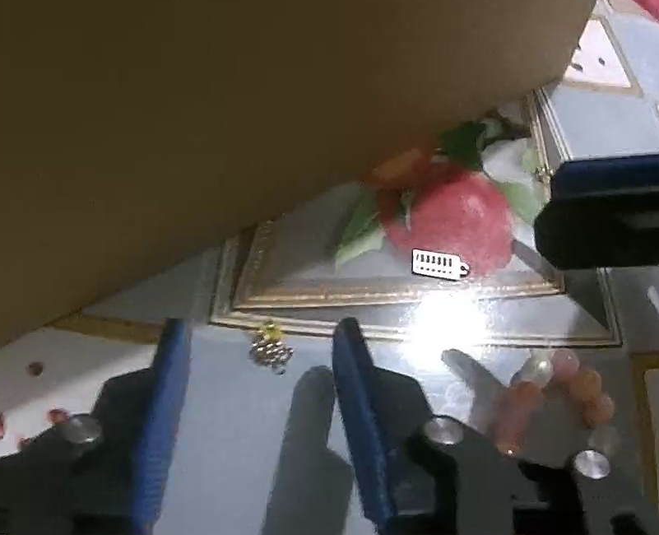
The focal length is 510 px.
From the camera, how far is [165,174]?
0.371 ft

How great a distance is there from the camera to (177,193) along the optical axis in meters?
0.12

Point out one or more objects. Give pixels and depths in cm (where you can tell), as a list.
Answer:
- big open cardboard box (131, 56): 8.1 cm
- small silver comb clip (269, 349): 13.8 cm
- pink bead bracelet (559, 393)

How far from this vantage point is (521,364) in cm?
14.5

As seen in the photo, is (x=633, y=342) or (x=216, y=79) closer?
(x=216, y=79)

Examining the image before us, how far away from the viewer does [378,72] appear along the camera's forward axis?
0.432 ft

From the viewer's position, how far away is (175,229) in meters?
0.13

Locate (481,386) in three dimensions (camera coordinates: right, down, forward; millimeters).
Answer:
(44, 35, 140)

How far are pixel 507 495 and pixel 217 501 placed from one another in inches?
2.93

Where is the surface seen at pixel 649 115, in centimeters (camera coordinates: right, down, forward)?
(17.3, -7.3, 22.1)

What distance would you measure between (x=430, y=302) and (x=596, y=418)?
0.06 metres

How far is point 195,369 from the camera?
0.434 ft

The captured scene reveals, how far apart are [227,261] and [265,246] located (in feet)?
0.04

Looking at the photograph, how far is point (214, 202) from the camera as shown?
0.440 feet

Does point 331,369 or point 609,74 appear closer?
point 331,369

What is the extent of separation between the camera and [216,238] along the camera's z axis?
0.15m

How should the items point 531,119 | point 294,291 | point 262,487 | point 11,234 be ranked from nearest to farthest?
1. point 11,234
2. point 262,487
3. point 294,291
4. point 531,119

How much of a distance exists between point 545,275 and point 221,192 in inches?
4.33
